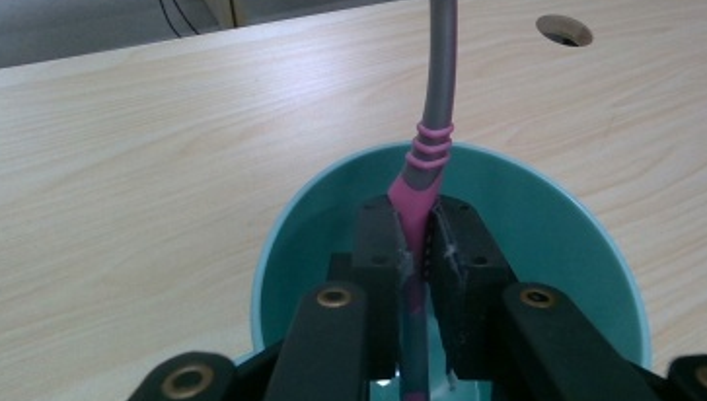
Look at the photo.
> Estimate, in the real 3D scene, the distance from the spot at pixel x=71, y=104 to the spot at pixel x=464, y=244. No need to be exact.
~274 mm
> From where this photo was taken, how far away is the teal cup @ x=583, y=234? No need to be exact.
~108 mm
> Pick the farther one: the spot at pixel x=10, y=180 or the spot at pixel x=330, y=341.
the spot at pixel x=10, y=180
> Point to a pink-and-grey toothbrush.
x=425, y=162
